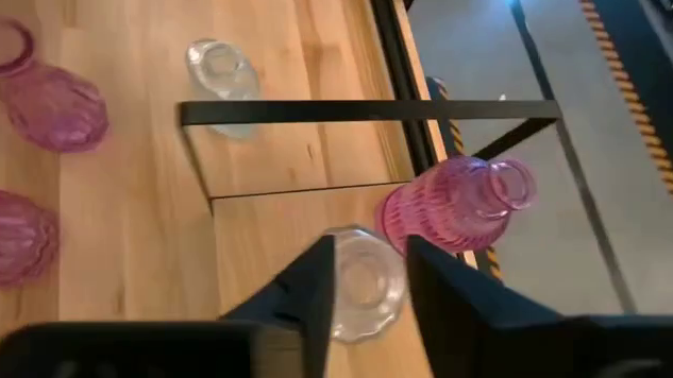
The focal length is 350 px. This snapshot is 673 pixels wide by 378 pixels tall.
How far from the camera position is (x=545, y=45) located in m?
1.75

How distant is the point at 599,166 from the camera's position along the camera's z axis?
5.245ft

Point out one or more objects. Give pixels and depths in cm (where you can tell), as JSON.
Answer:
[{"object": "pink ribbed vase", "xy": [456, 205], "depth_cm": 20.1}, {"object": "clear vase", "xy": [360, 284]}]

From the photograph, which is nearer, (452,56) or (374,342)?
(374,342)

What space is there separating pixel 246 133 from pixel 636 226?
6.314 feet

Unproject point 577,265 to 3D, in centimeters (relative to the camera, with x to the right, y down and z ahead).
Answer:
(100.8, 32.2, 140.9)

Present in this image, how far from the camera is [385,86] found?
0.39 m

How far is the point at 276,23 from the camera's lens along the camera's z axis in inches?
14.97

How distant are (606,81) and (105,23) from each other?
2.24m

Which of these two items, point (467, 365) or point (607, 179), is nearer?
point (467, 365)

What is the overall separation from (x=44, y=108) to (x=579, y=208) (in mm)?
1802

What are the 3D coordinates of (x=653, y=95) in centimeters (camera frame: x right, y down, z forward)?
(174.3, -51.8, 185.1)

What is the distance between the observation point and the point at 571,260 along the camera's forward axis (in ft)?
4.62

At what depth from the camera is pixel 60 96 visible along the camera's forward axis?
0.24 metres

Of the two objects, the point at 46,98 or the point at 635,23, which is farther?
the point at 635,23

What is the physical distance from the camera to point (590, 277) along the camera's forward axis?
140.9 centimetres

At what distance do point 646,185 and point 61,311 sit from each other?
2.21m

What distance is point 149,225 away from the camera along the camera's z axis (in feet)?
0.95
